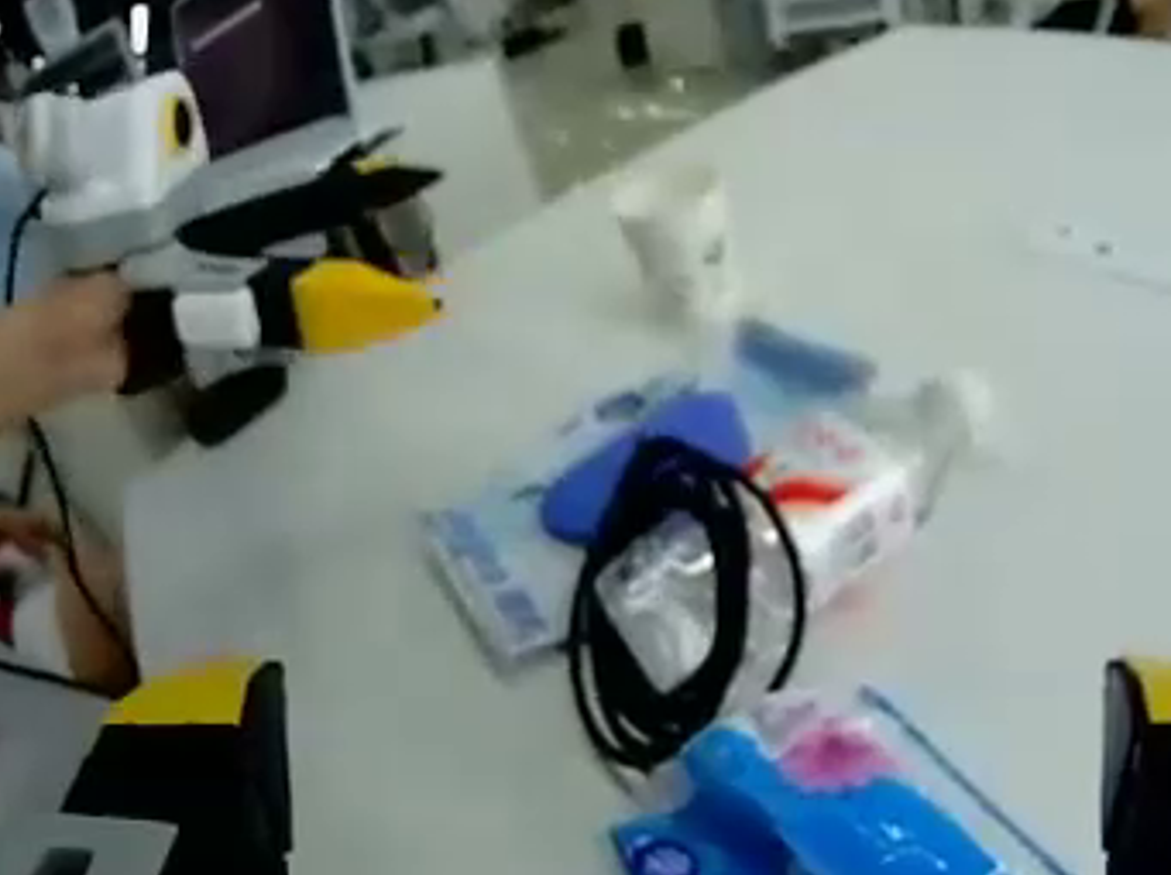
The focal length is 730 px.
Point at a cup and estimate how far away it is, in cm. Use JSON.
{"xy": [667, 211], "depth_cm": 41.1}
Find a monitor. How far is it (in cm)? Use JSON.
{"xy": [266, 60], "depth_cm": 61.7}
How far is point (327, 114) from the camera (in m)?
0.607
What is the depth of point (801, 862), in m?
0.148
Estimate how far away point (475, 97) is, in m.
1.914
